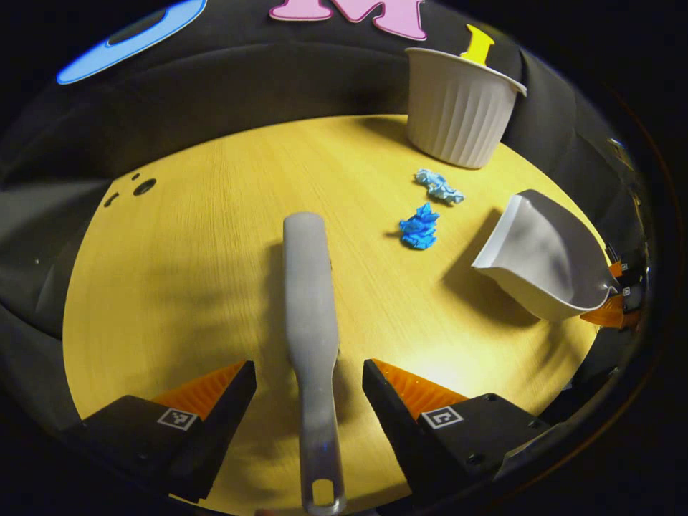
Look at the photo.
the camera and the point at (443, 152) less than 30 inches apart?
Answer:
yes
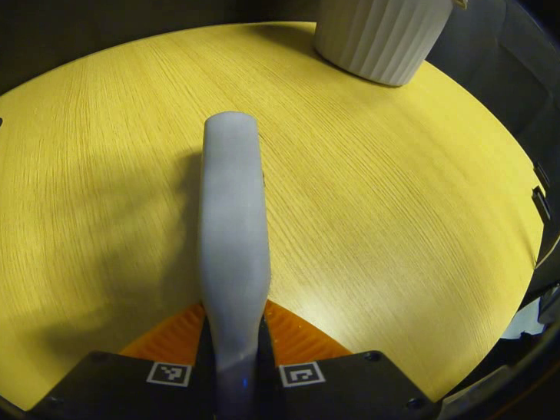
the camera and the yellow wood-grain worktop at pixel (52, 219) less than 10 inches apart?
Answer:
yes
